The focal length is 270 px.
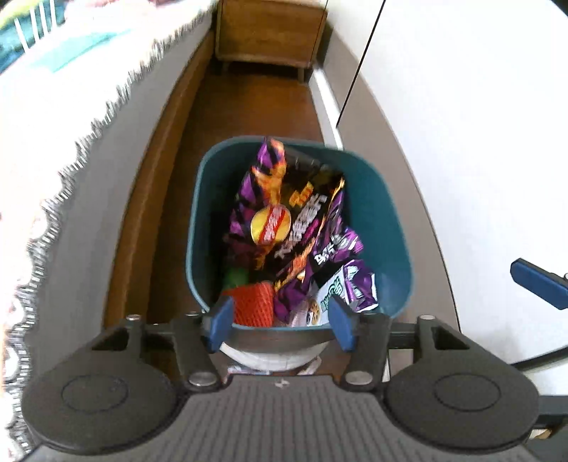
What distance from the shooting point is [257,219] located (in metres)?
0.36

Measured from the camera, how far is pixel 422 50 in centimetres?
40.6

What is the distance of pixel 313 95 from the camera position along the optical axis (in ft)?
3.85

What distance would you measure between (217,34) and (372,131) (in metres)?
0.92

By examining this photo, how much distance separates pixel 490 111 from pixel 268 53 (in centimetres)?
113.6

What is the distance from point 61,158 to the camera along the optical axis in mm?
223

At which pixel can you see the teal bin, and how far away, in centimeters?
[387,227], 31.0 centimeters

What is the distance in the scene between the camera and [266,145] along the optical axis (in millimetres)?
307

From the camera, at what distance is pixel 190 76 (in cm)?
69.4

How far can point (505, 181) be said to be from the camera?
0.27 metres

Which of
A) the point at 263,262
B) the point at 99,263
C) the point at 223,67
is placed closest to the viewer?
the point at 99,263

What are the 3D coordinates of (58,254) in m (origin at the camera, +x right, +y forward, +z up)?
(-0.245, 0.211, -0.016)

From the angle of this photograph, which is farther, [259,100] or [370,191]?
[259,100]

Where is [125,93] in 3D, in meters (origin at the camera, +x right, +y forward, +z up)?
(-0.254, 0.323, 0.234)

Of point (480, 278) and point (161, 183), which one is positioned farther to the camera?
point (161, 183)

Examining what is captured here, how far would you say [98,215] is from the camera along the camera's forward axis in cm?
30.7

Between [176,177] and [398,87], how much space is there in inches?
27.93

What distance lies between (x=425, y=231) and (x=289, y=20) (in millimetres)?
1123
